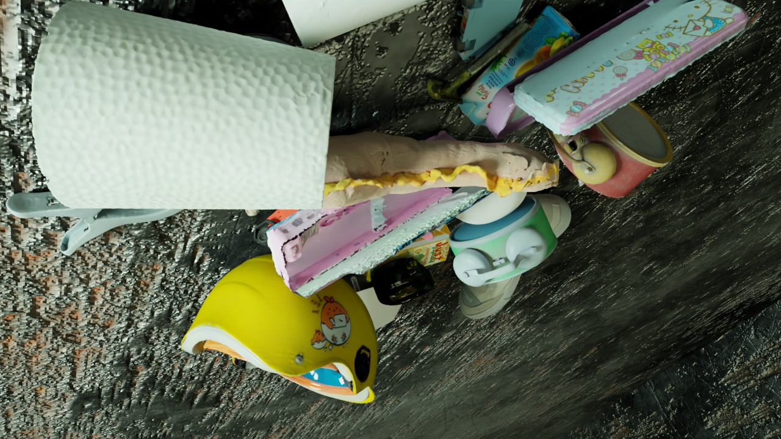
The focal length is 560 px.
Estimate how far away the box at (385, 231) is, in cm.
57.3
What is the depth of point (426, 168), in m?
0.463
